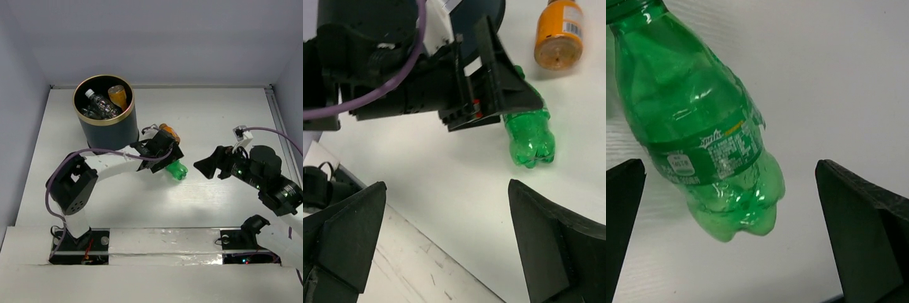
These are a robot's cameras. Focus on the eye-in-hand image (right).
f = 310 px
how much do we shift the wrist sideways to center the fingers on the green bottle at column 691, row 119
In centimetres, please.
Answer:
left by 1.5 cm
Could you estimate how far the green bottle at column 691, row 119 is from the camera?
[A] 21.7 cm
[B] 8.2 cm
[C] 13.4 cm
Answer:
C
